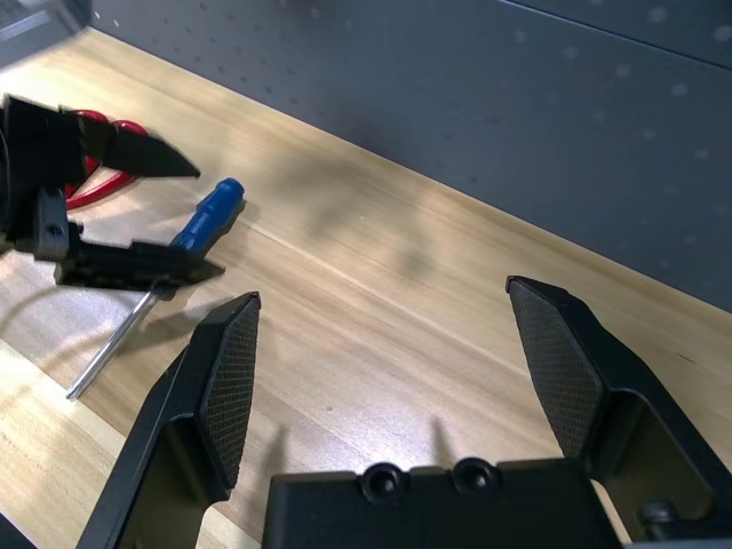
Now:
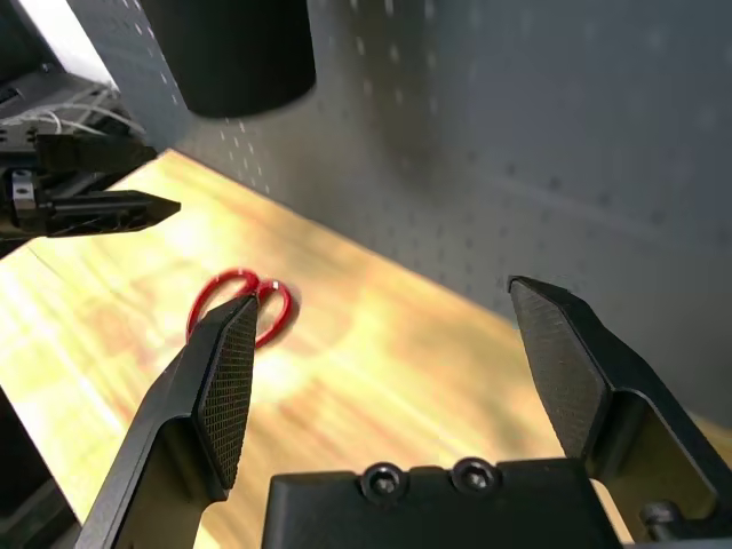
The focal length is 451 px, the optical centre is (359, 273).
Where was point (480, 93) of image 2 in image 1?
out of view
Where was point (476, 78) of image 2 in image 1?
out of view
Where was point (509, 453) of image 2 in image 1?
[409, 278]
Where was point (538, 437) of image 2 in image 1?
[436, 262]
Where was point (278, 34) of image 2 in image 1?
out of view
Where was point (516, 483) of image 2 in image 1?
on the gripper
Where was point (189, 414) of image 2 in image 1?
on the gripper
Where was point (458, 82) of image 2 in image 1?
out of view
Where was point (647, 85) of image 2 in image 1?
out of view
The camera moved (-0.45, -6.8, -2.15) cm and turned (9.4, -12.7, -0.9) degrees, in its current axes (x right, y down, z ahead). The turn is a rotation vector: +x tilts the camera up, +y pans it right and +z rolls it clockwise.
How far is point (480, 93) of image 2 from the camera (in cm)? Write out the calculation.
In image 1: out of view, so can't triangulate
Estimated depth ≈ 21.4 cm
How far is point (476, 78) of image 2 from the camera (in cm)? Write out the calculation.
In image 1: out of view, so can't triangulate
Estimated depth ≈ 21.1 cm
